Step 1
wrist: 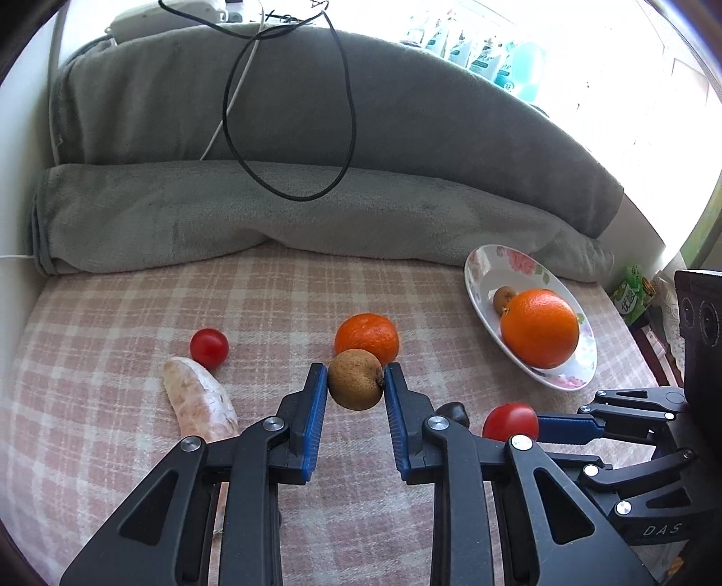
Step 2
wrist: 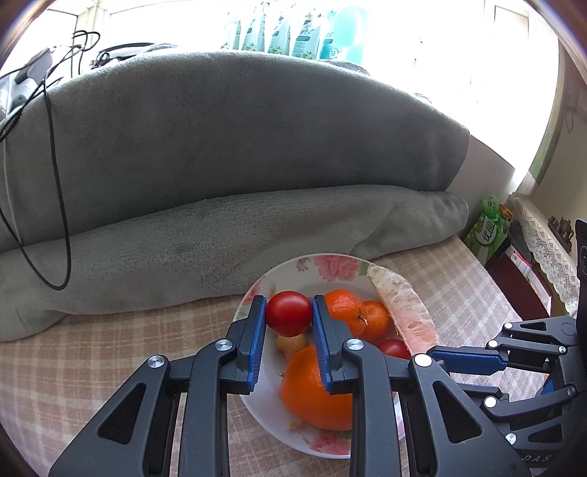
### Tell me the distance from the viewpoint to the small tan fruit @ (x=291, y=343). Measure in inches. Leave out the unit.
6.1

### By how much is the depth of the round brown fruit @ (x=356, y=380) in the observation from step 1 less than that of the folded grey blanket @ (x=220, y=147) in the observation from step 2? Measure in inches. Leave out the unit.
1.8

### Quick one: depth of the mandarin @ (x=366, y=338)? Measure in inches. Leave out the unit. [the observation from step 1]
6.5

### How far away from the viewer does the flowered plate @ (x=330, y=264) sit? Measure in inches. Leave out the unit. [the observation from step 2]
8.4

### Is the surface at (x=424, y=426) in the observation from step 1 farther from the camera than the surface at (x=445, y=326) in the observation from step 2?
No.

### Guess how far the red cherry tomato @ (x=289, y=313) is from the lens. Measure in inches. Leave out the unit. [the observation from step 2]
4.3

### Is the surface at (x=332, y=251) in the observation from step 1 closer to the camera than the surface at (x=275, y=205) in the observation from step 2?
No.

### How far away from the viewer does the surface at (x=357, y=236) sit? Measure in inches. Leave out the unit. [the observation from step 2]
9.4

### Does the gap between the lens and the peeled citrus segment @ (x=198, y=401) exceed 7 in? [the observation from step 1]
No.

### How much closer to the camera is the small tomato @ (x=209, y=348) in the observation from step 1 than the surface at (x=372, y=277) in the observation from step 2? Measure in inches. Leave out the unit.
1.3

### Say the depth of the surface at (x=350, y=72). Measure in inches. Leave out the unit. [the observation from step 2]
6.2

